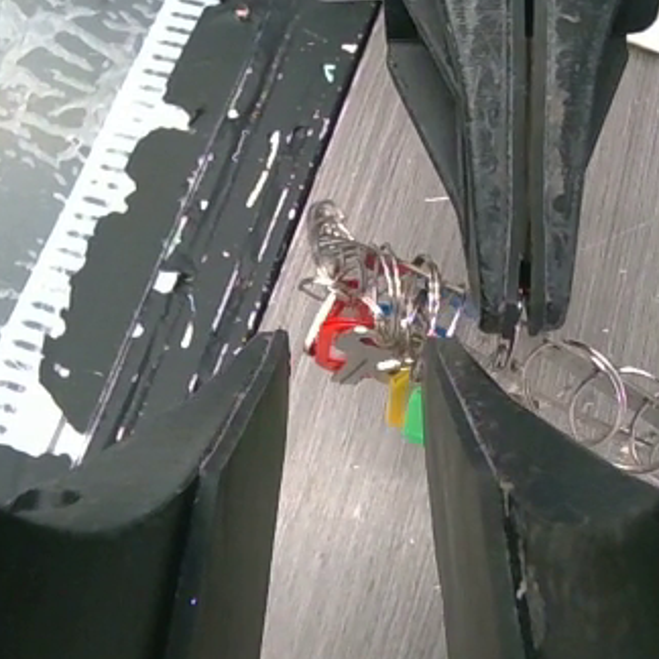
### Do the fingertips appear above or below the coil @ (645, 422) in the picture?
above

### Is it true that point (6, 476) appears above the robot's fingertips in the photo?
no

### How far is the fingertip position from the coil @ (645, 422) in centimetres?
about 29.1cm

